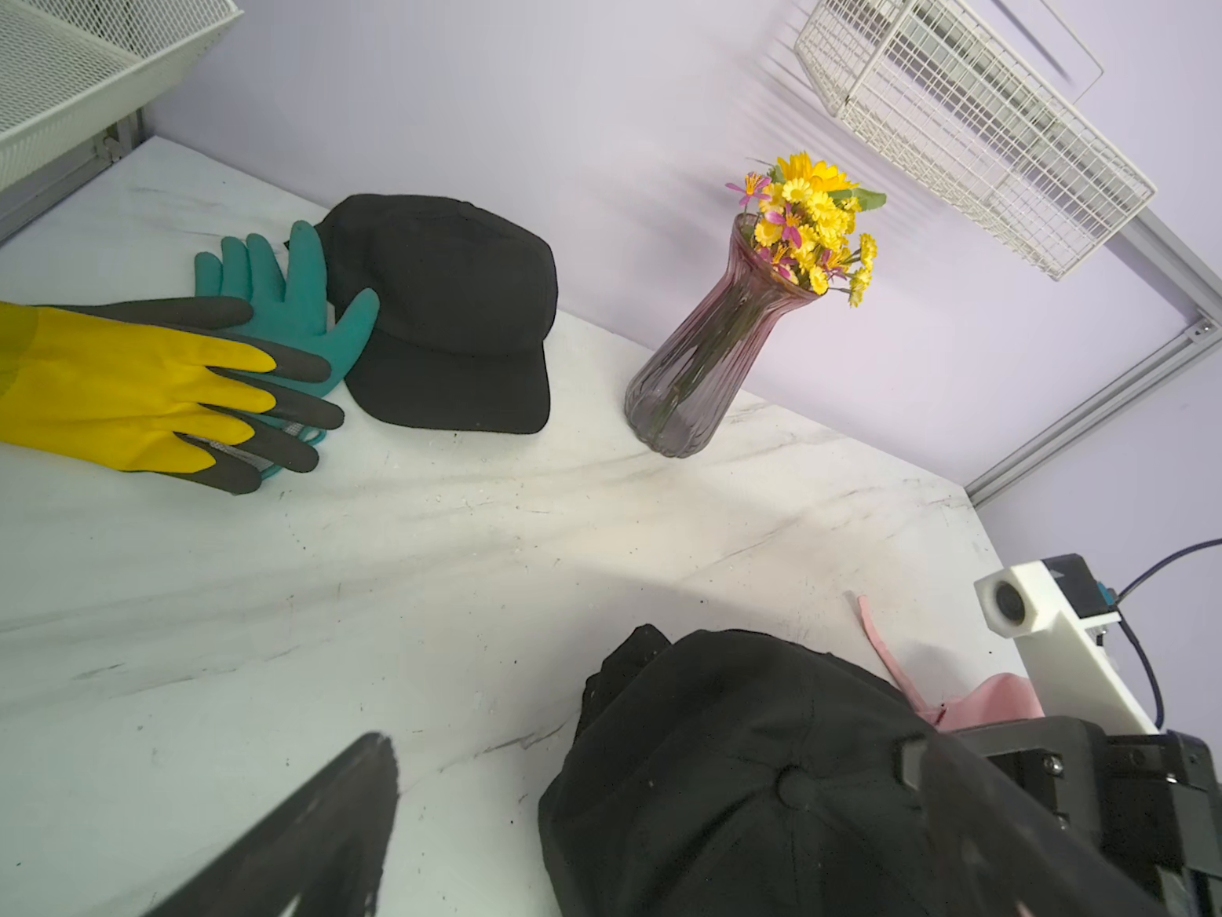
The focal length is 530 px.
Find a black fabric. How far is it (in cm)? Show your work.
Position in the image: (458, 269)
Edge pixels: (428, 427), (440, 197)
Apparent span = √((440 - 428)² + (427 - 197)²) = 230 px
Real span ≈ 19.6 cm
Depth = focal length · real span / apparent span = 530 · 19.6 / 230 = 45.2 cm
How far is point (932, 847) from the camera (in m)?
0.09
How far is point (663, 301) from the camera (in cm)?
64.6
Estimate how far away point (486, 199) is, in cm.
54.8
